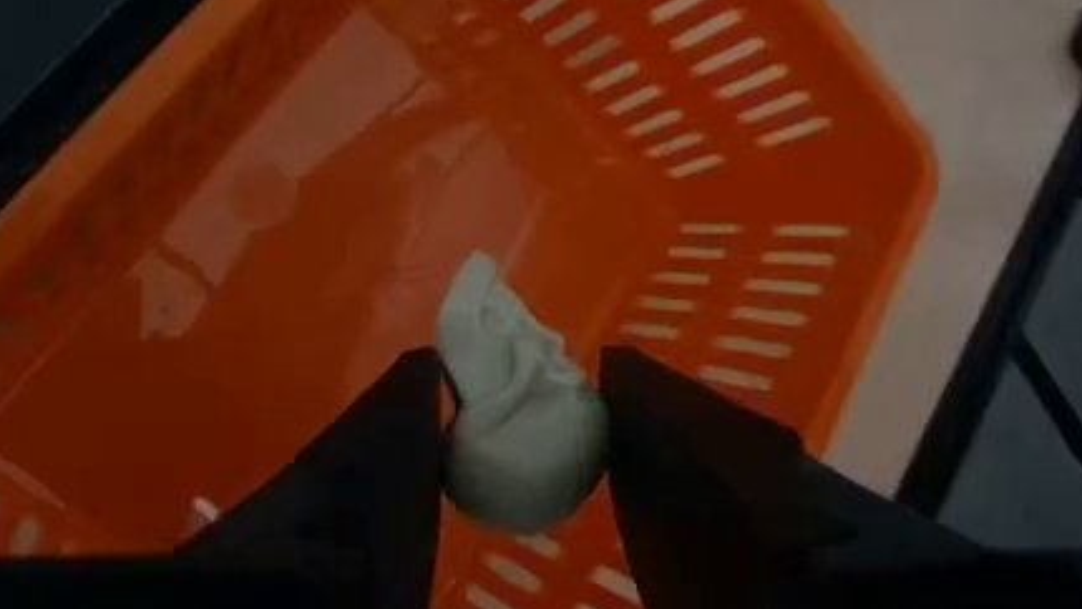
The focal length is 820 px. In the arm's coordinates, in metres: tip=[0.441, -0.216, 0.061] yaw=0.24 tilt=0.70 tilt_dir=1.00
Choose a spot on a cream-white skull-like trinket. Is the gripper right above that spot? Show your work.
Cream-white skull-like trinket: at (514, 416)
Spot straight below the gripper: (362, 365)
Offset right in the image ≈ -0.012 m, after correcting for the viewing angle (in raw pixels, the point is right of the landing spot)
Offset up in the image ≈ -0.003 m
Image right, in the arm's axes = (cos(yaw), sin(yaw)) = (cos(0.24), sin(0.24)) = (0.971, 0.238)
Image up, in the arm's axes = (-sin(yaw), cos(yaw)) = (-0.238, 0.971)
Move = offset right × image right + offset up × image up = -0.012 × (0.971, 0.238) + (-0.003) × (-0.238, 0.971) = (-0.011, -0.006) m
Target = tip + move = (0.441, -0.216) + (-0.011, -0.006) = (0.430, -0.222) m
Length of the move = √((-0.011)² + (-0.006)²) = 0.013 m
Lined up (within 0.02 m)? 0.013 < 0.02, so yes
